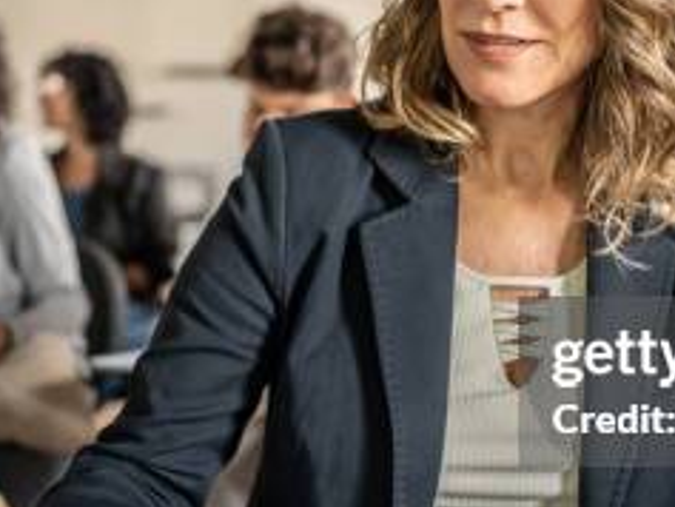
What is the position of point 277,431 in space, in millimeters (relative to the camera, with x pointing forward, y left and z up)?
(1267, 53, -159)

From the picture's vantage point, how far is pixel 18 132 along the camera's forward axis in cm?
291

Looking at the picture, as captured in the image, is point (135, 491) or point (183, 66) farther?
point (183, 66)

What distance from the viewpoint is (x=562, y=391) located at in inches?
49.7

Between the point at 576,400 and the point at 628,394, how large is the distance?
1.8 inches

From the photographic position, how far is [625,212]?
131 cm

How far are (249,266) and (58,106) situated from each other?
13.3 ft

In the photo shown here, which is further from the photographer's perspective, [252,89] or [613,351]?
[252,89]

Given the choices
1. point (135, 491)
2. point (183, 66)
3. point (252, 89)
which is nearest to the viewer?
point (135, 491)

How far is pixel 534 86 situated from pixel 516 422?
0.31 metres

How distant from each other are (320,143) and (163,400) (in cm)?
28

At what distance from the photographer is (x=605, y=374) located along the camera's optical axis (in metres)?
1.25

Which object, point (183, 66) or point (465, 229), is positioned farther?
point (183, 66)

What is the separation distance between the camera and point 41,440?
228cm

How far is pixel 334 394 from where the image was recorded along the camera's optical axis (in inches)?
49.2

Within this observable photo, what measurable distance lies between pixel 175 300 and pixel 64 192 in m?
3.91

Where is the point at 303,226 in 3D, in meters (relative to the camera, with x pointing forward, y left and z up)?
(1.27, 0.03, 0.02)

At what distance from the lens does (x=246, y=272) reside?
1255mm

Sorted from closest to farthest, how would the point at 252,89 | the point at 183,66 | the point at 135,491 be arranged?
the point at 135,491 → the point at 252,89 → the point at 183,66

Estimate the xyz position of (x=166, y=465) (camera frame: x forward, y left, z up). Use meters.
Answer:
(1.21, 0.15, -0.18)

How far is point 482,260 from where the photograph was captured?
4.32 feet

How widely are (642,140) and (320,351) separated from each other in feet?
1.20

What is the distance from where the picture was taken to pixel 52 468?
2.33 metres
